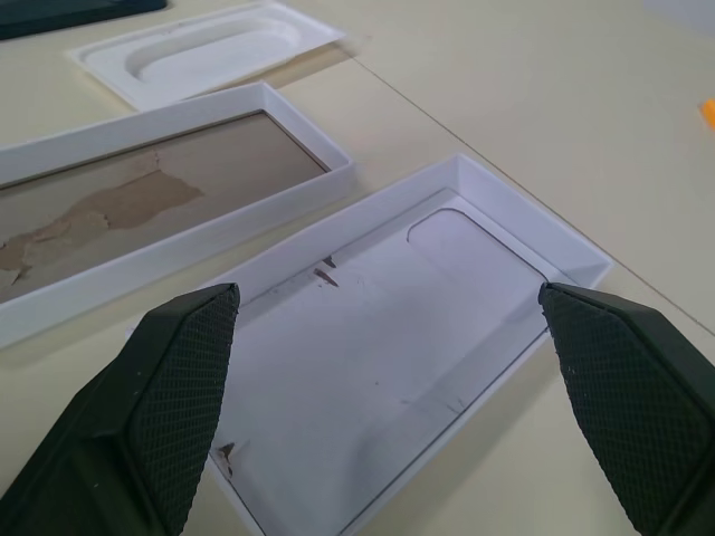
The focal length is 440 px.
Input: What's the depth to pixel x=132, y=267? Measure in centimetres. Tell me briefly.
Output: That's 18.3 centimetres.
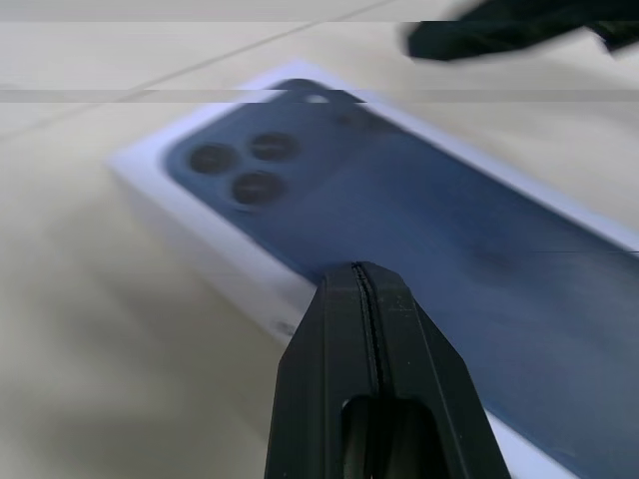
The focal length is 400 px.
Input: What's the depth to pixel x=559, y=26? Measure in centimetres. Tell me briefly.
Output: That's 12.7 centimetres.
